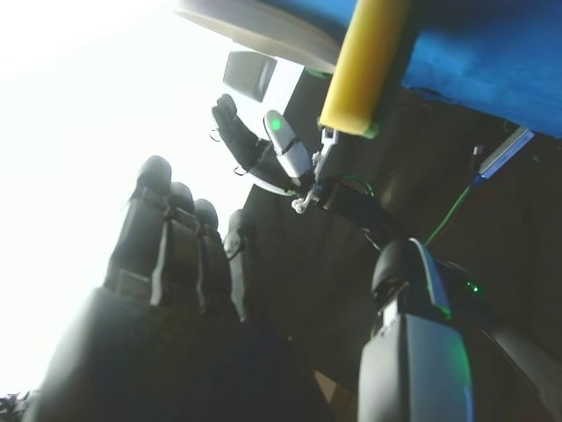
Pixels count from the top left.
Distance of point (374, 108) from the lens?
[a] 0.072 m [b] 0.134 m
[b]
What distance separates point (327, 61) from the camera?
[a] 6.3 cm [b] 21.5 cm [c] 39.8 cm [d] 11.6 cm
[b]
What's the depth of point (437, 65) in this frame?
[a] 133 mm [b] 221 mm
[b]
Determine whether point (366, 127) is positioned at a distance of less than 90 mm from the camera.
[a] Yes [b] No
[b]
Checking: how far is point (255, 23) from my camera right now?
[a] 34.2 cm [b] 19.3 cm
[b]
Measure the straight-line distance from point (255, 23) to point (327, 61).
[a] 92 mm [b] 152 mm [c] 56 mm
[c]
